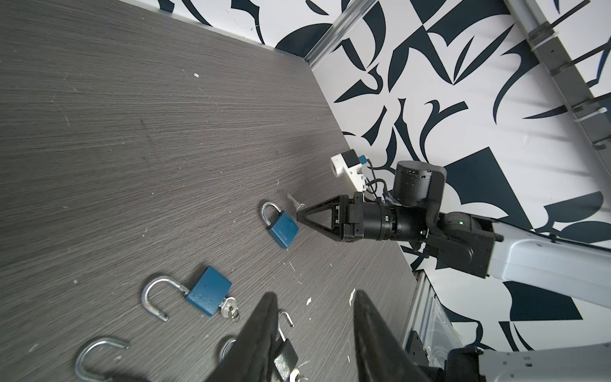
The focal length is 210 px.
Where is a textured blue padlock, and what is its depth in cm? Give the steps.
Pixel: (283, 229)
Edges: (268, 231), (288, 214)
Size in the image = sqrt((288 - 268)**2 + (231 - 214)**2) = 26 px
Physical size ~ 4.3 cm
Distance from the camera = focal length * physical size / size in the image = 210 * 4.3 / 26 = 34.7 cm
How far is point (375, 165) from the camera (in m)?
0.69
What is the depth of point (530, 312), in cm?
54.8
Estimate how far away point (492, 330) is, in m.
0.61
